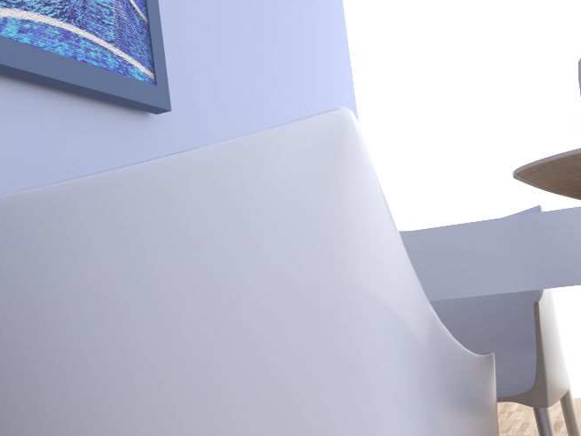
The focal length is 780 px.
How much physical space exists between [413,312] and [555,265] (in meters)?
0.19

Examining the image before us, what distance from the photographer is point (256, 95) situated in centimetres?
289

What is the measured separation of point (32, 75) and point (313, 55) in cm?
198

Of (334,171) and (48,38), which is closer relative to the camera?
(334,171)

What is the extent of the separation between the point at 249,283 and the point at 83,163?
1476 millimetres

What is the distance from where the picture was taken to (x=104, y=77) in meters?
1.90

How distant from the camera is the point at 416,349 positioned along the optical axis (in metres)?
0.55

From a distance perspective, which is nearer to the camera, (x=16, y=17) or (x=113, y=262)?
(x=113, y=262)

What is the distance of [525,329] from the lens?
72.6 inches

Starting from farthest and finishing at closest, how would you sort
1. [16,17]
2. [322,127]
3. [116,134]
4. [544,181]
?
[116,134] > [16,17] > [544,181] > [322,127]

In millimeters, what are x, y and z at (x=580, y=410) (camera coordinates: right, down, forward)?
(1208, 805, 3247)

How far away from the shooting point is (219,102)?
8.55 ft

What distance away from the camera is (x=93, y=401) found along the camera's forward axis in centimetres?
53

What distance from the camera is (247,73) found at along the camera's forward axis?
2838mm

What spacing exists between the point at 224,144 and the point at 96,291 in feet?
0.43

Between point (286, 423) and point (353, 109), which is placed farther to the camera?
point (353, 109)

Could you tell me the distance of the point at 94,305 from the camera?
0.52 m

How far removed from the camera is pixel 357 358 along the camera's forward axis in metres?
0.51

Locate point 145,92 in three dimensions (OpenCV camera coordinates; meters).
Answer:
(-0.38, -0.33, 2.06)

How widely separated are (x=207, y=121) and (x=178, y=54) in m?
0.23

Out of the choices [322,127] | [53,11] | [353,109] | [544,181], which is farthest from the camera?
[353,109]

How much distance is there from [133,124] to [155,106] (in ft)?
0.27

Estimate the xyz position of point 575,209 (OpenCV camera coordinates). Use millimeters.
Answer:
(243, -7, 671)
